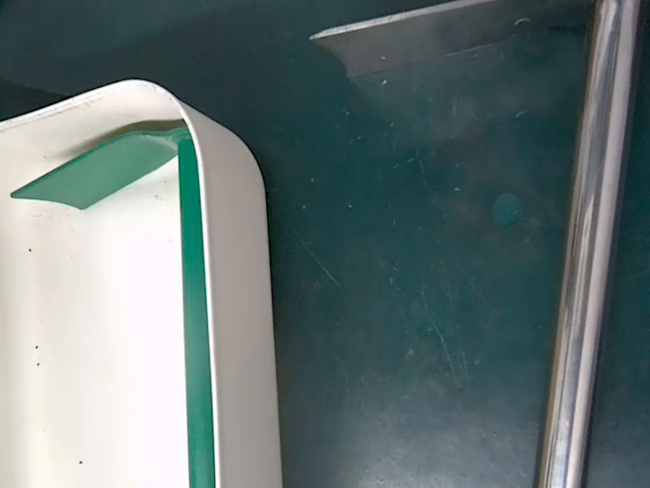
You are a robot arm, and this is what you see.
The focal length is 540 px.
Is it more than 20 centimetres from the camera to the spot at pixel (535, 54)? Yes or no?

yes

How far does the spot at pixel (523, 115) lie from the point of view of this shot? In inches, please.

11.0 inches

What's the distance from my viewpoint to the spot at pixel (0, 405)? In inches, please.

15.0 inches

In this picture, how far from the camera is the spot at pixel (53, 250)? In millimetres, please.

396 millimetres

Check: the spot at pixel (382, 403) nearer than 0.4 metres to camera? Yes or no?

yes

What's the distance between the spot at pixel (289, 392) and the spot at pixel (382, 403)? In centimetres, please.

5.7 centimetres

